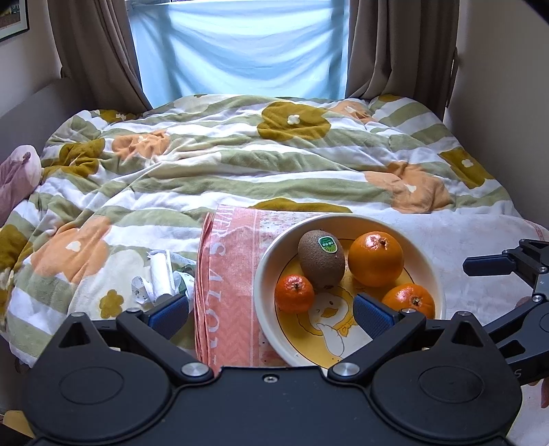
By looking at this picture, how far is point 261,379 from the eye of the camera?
0.202ft

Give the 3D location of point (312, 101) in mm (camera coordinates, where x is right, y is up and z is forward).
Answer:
(206, 668, 1107)

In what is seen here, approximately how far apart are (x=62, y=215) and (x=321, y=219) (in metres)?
0.745

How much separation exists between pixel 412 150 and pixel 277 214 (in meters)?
0.670

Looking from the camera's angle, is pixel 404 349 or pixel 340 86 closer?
pixel 404 349

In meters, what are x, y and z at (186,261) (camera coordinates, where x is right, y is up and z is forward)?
(-0.176, -0.048, 0.518)

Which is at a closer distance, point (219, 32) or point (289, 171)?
point (289, 171)

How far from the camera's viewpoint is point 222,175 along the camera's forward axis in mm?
730

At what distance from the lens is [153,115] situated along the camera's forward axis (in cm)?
105.4

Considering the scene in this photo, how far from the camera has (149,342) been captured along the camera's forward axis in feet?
0.237

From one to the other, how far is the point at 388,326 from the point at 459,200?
2.581ft

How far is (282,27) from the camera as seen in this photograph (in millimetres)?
1011

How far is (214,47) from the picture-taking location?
1079 millimetres

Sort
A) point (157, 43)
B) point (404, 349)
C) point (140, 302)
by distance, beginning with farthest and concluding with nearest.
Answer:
point (157, 43)
point (140, 302)
point (404, 349)

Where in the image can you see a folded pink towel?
(226,273)

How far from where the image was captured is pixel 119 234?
59.8cm

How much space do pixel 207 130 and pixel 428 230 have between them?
32.24 inches

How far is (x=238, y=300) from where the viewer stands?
267mm
